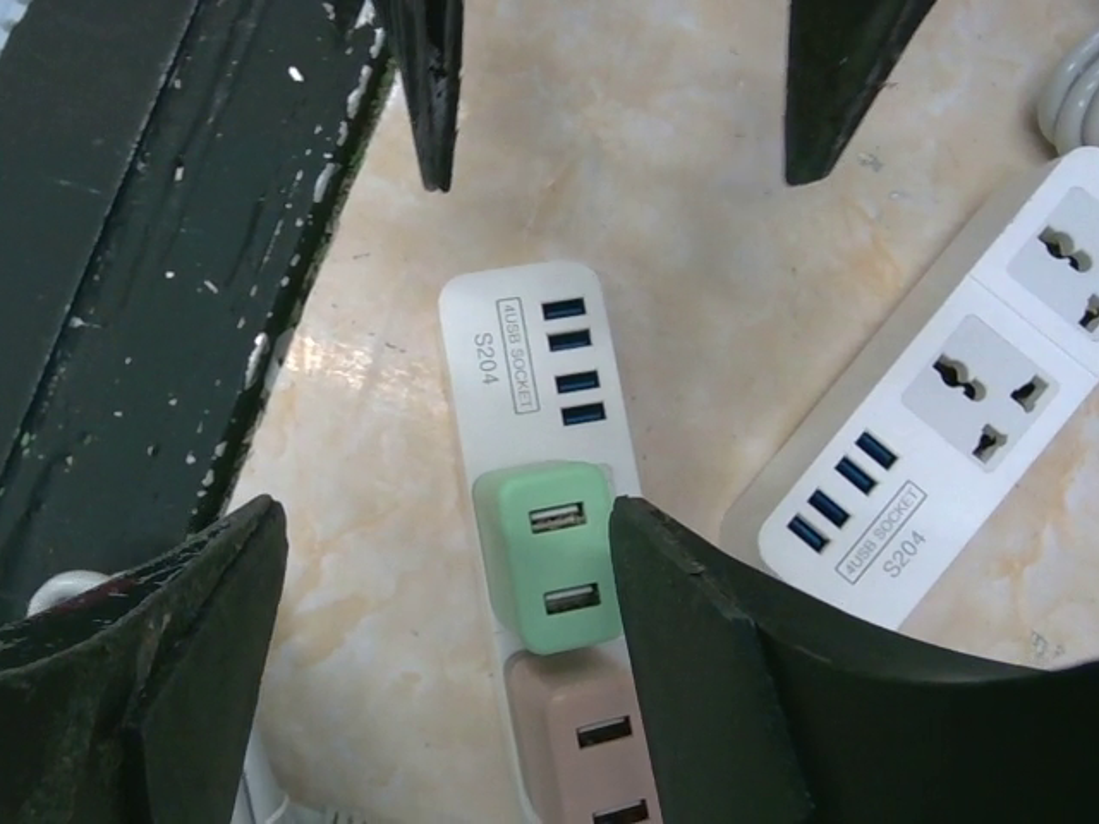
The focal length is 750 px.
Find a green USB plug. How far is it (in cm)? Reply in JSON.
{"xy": [543, 502], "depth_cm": 16.2}
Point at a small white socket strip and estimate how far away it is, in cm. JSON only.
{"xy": [522, 316], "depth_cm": 21.5}
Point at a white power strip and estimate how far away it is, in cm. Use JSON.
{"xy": [892, 472], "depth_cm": 21.1}
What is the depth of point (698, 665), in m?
0.095
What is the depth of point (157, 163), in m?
0.244
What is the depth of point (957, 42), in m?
0.262
